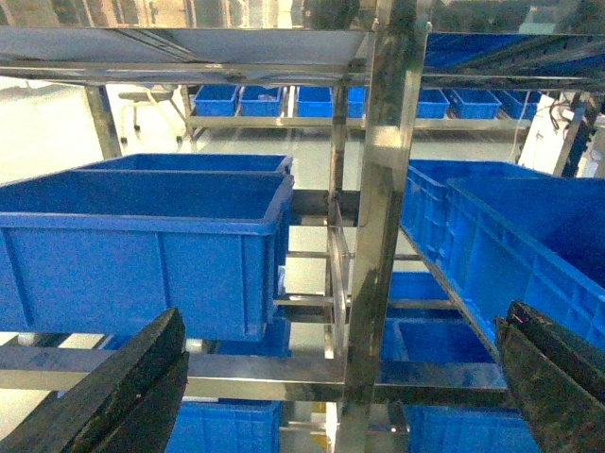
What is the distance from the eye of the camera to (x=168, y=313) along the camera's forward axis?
0.095m

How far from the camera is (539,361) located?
0.085 meters

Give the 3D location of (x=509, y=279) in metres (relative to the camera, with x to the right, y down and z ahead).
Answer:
(0.243, 0.053, 0.467)

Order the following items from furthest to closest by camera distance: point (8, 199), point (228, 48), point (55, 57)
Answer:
point (8, 199)
point (55, 57)
point (228, 48)

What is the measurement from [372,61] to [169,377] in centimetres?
25.6

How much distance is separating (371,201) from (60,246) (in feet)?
1.256

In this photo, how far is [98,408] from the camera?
66 mm

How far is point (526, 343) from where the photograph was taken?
90 millimetres

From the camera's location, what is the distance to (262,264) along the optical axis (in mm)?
464

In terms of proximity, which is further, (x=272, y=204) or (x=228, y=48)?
(x=272, y=204)

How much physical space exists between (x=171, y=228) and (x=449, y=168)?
0.894 metres

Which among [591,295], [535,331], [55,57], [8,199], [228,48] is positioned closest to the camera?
[535,331]

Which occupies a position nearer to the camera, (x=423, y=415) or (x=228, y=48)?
(x=228, y=48)

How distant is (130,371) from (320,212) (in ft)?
3.492

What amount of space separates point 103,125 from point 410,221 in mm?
841

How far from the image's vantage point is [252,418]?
0.710 m

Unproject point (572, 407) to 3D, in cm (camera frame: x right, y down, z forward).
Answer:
(5.2, 3.4, 7.5)

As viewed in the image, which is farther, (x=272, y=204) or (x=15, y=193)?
(x=15, y=193)

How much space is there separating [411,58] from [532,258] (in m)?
0.269

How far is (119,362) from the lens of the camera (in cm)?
7.7

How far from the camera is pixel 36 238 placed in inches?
18.11

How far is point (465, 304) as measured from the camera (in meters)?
0.582

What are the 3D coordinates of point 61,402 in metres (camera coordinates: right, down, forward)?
(-0.045, 0.030, 0.069)
